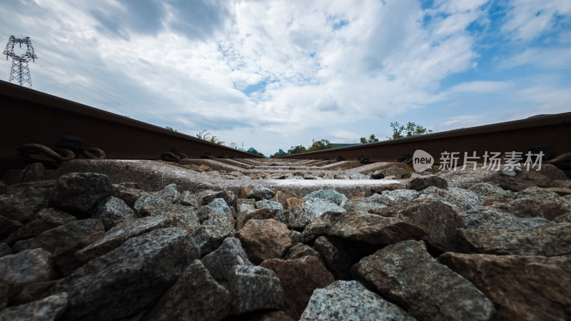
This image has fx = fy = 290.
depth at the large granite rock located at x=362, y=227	244 mm
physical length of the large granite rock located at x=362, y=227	100 mm
